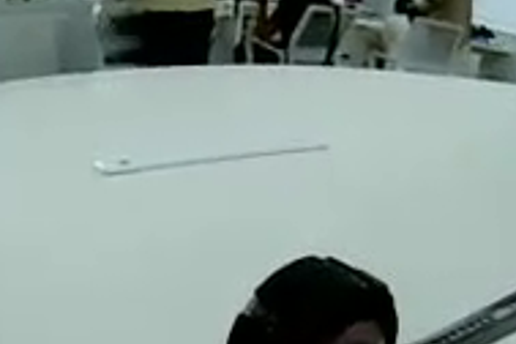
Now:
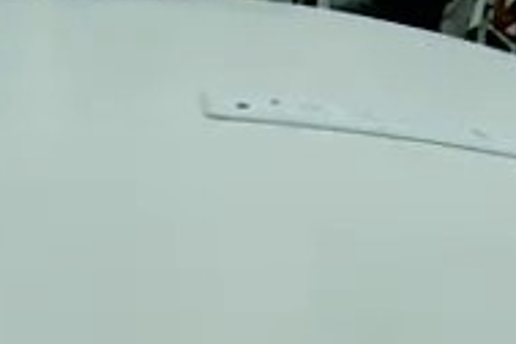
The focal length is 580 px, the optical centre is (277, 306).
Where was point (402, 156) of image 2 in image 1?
[249, 169]
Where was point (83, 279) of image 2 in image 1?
[111, 281]
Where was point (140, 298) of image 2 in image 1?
[151, 282]
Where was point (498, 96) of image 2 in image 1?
[294, 107]
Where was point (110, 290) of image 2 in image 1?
[131, 282]
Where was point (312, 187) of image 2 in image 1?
[206, 201]
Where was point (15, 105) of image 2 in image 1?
out of view
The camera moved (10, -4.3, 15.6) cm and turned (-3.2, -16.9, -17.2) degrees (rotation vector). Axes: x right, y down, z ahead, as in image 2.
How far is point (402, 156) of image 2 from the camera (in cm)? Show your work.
Match in image 1: (249, 169)
Lens distortion: too large to triangulate
Estimated depth ≈ 42.8 cm
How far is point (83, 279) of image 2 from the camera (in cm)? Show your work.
Match in image 1: (111, 281)
Lens distortion: too large to triangulate
Estimated depth ≈ 24.6 cm
